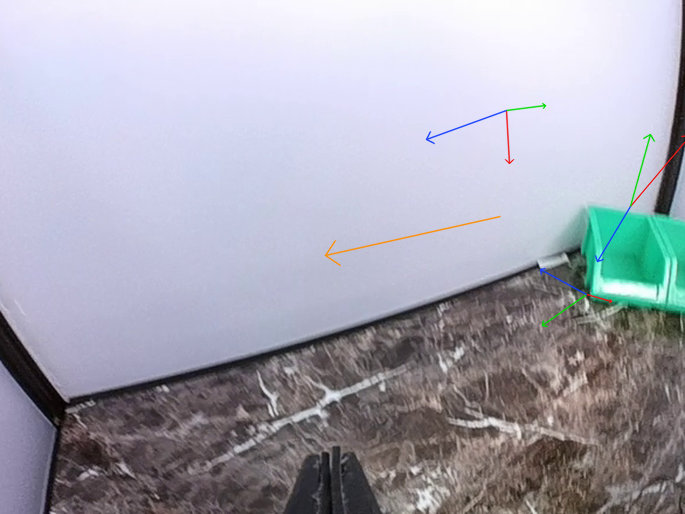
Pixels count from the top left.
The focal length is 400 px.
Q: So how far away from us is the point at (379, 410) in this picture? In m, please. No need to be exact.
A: 0.41m
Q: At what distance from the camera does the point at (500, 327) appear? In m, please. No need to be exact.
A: 0.49m
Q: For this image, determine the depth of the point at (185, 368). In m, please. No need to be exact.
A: 0.50m
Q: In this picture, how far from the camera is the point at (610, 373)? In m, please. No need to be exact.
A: 0.40m
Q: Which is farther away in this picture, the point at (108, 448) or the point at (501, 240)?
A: The point at (501, 240)
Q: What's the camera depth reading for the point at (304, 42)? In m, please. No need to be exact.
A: 0.36m
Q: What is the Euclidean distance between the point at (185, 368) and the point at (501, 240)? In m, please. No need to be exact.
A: 0.49m
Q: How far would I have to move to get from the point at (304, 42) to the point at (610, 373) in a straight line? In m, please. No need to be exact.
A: 0.51m
